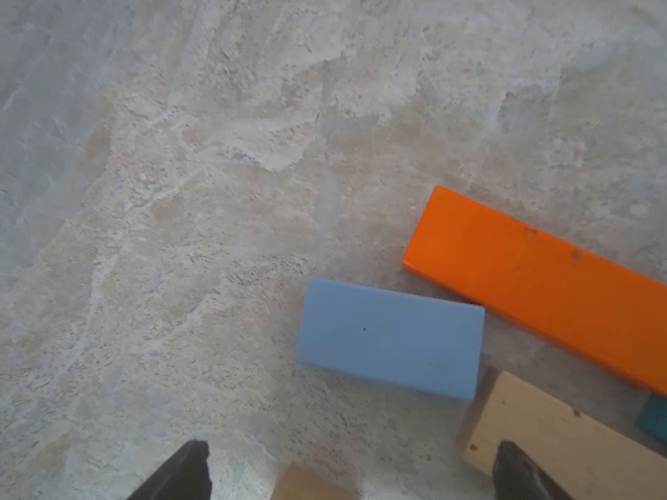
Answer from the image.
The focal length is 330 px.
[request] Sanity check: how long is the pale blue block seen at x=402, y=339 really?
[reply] Roughly 2.4 inches.
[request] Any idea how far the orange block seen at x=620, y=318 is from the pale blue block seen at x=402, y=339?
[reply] Roughly 2.7 inches.
